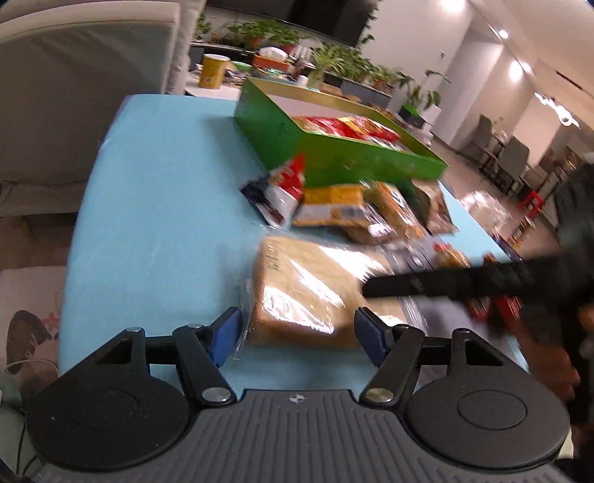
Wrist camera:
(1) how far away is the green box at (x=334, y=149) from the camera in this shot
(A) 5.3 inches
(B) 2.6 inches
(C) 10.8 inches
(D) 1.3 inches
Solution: (C) 10.8 inches
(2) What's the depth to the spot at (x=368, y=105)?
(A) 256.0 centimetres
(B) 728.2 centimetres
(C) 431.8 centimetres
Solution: (A) 256.0 centimetres
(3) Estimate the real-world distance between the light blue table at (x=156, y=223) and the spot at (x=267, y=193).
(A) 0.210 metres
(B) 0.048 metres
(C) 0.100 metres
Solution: (C) 0.100 metres
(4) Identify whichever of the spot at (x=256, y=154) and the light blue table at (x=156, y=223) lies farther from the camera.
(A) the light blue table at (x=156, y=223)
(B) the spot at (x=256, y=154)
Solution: (B) the spot at (x=256, y=154)
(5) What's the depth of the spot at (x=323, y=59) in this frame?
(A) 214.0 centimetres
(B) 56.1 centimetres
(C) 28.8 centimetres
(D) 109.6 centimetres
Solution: (D) 109.6 centimetres
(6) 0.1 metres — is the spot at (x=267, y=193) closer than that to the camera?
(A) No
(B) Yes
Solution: (A) No
